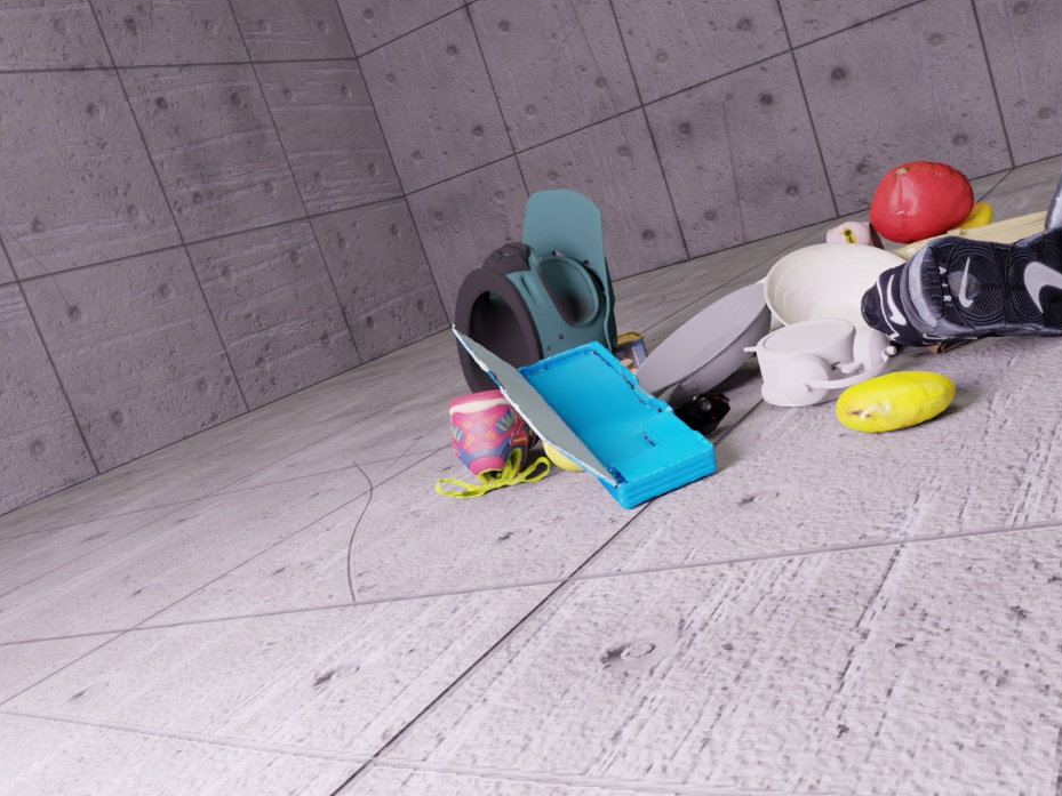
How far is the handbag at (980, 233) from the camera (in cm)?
125.7
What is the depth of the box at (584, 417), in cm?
92.4
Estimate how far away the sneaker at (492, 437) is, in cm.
108.3
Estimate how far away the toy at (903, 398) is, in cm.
83.4
